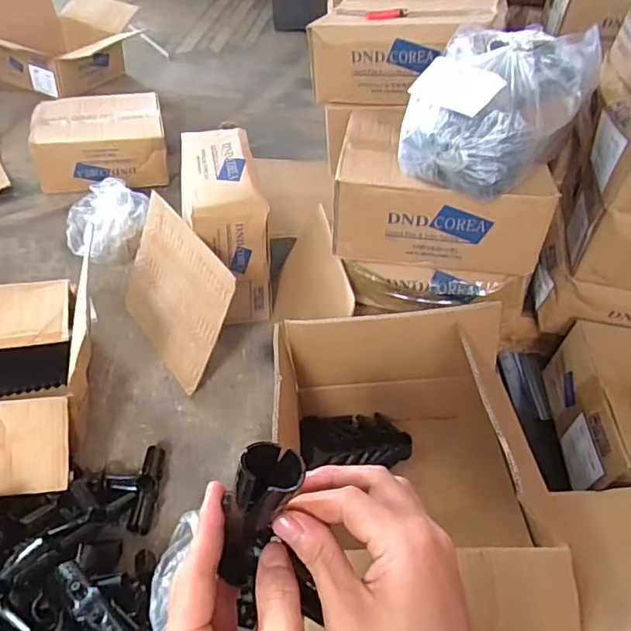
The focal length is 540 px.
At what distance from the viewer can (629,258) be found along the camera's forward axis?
2.691 ft

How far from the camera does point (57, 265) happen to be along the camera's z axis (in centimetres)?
122.0

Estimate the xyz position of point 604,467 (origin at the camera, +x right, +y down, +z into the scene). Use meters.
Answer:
(0.398, 0.210, 0.739)

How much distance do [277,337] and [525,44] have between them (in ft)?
1.76

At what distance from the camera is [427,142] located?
0.74 m

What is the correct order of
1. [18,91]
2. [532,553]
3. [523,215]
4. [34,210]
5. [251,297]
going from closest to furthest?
[532,553], [523,215], [251,297], [34,210], [18,91]

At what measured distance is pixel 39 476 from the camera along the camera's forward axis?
2.530 ft

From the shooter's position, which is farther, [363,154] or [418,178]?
[363,154]

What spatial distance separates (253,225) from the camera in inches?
38.04

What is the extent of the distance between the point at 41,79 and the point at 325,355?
157.7 centimetres

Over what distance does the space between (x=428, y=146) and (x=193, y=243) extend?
432 millimetres

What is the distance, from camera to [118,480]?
2.723 ft

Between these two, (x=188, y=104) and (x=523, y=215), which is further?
(x=188, y=104)

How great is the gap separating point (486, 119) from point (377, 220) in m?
0.20

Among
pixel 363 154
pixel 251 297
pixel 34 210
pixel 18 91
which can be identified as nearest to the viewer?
pixel 363 154

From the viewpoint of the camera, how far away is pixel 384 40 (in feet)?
3.08

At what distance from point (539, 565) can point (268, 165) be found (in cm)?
107.9

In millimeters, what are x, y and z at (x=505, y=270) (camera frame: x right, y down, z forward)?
(306, -73, 863)

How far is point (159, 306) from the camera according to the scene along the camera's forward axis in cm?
105.3

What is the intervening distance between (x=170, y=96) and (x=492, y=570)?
74.46 inches

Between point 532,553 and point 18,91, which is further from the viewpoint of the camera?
point 18,91

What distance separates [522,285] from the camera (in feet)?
2.95

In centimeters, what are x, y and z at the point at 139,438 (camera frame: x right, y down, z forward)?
(-29.9, 20.9, 91.4)
